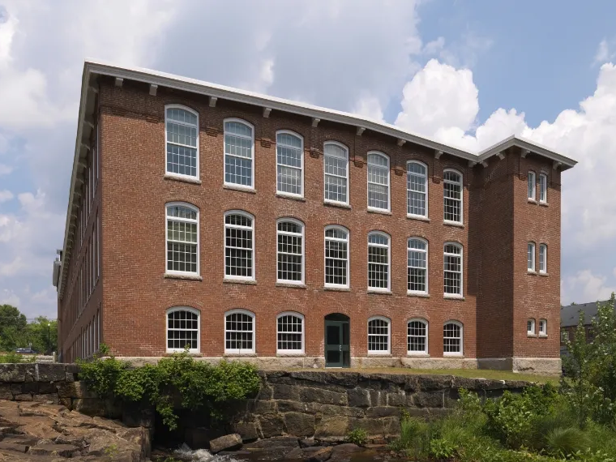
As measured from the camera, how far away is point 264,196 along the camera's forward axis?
2366 centimetres

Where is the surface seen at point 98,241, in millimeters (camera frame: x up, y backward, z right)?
(-383, -22359, -7356)

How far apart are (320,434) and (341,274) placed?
7.98 metres

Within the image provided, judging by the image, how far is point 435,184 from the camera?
28.4 metres

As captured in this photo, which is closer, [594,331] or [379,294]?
[594,331]

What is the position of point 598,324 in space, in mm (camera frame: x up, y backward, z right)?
(-2375, -15840, 7373)

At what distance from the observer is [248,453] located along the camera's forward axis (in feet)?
58.9

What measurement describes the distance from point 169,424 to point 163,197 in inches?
300

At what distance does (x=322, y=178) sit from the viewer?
25150 millimetres

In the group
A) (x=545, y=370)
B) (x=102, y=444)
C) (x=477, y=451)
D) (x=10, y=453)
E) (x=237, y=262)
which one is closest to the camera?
(x=10, y=453)

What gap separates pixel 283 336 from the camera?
2369cm

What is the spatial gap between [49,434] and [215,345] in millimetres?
9490

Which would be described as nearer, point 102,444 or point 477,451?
point 102,444

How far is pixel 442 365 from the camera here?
27162 mm

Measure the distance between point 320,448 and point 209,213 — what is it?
8.94 m

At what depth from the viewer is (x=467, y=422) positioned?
17832 mm

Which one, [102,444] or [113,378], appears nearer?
[102,444]

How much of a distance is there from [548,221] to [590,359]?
1486 centimetres

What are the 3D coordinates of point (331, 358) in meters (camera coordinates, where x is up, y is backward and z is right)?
(-5.04, -24.91, 0.91)

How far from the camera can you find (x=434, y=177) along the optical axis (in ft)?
92.9

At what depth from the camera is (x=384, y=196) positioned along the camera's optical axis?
88.5 ft

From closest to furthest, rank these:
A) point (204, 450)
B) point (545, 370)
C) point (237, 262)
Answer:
1. point (204, 450)
2. point (237, 262)
3. point (545, 370)

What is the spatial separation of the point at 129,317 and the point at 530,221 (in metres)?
18.0
